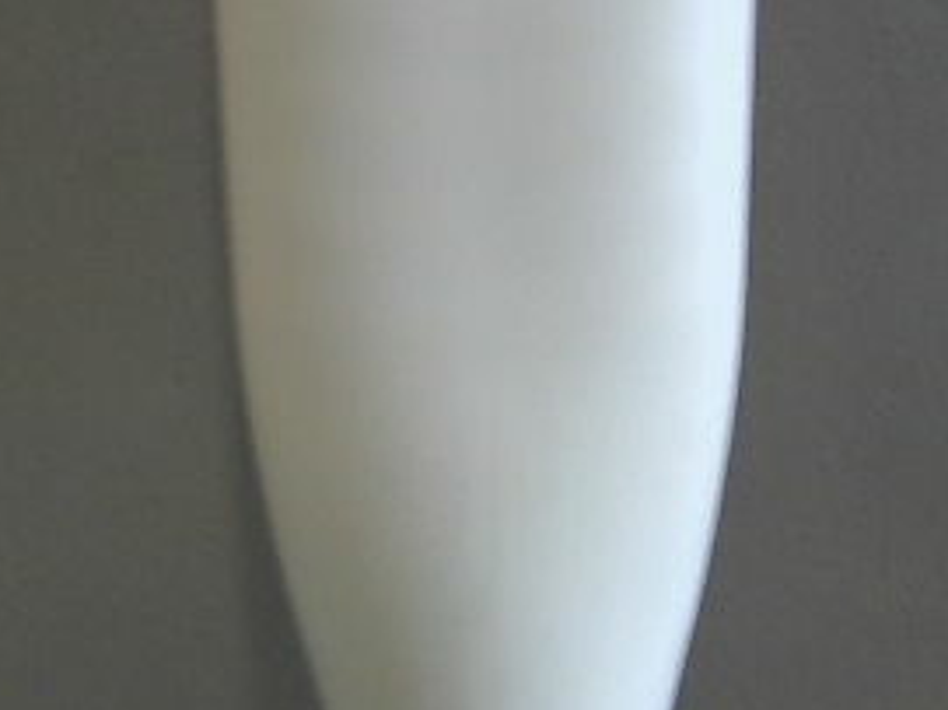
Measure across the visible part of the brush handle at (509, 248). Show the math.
Real size ≈ 3.7 cm
Edges: (232, 248), (743, 248)
Apparent size = 743 − 232 = 511 px
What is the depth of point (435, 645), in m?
0.111
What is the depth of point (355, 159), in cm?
10.9
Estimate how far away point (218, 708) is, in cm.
25.0
